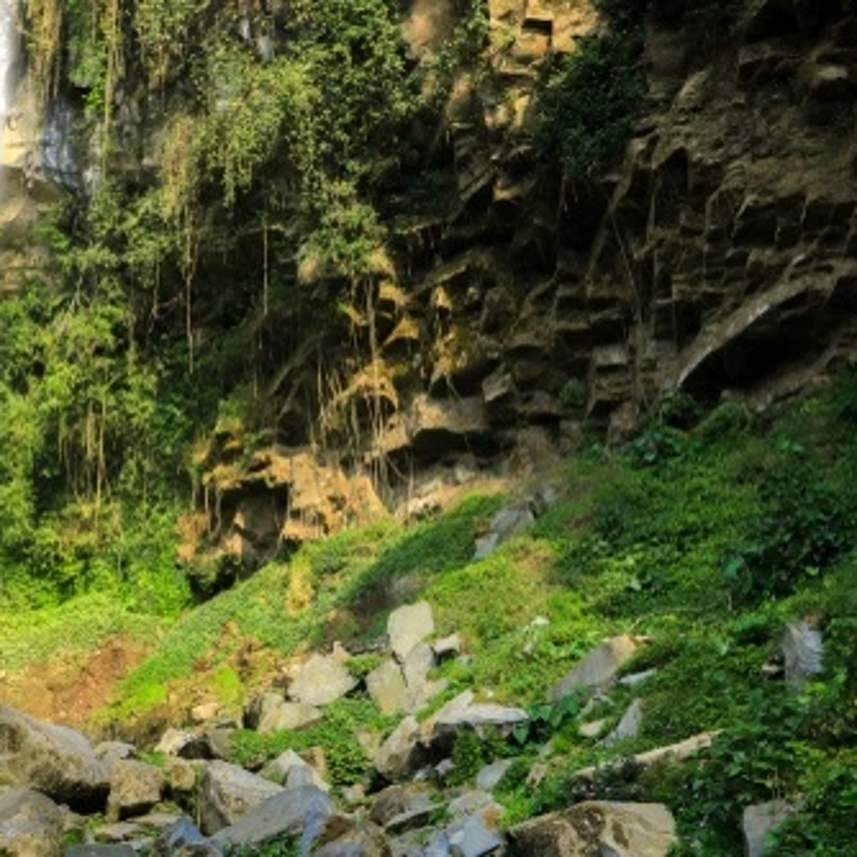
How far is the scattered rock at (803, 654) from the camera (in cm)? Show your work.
Opposite edges: (795, 620), (801, 687)
Real size ≈ 36.0 cm
Size in the image = √((801 - 795)² + (687 - 620)²) = 67 px
Focal length ≈ 1180 px
Depth = focal length · real size / size in the image = 1180 · 36.0 / 67 = 634.0 cm
